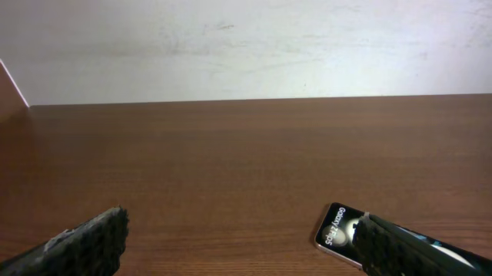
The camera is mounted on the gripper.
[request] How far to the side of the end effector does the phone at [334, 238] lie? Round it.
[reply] Right: 10 centimeters.
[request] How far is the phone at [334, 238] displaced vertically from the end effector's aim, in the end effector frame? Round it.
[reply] Down: 14 centimeters.
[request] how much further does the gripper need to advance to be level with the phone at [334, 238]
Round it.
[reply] 12 centimeters.
